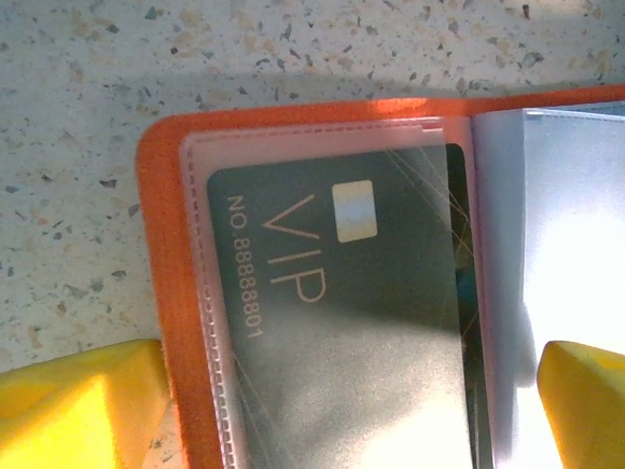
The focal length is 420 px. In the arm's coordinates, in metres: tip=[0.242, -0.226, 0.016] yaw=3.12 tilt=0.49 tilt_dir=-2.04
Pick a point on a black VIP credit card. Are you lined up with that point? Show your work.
Black VIP credit card: at (345, 307)
Going straight down, the gripper lands at: (350, 363)
Offset right in the picture ≈ -0.003 m
Offset up in the picture ≈ 0.015 m
Picture right, in the arm's axes = (cos(yaw), sin(yaw)) = (cos(3.12), sin(3.12)) = (-1.000, 0.022)
Picture up, in the arm's axes = (-sin(yaw), cos(yaw)) = (-0.022, -1.000)
Move = offset right × picture right + offset up × picture up = -0.003 × (-1.000, 0.022) + 0.015 × (-0.022, -1.000) = (0.003, -0.015) m
New position = tip + move = (0.242, -0.226) + (0.003, -0.015) = (0.245, -0.241) m
Length of the move = √(0.003² + (-0.015)²) = 0.015 m
Lined up (within 0.02 m)? 0.015 < 0.02, so yes
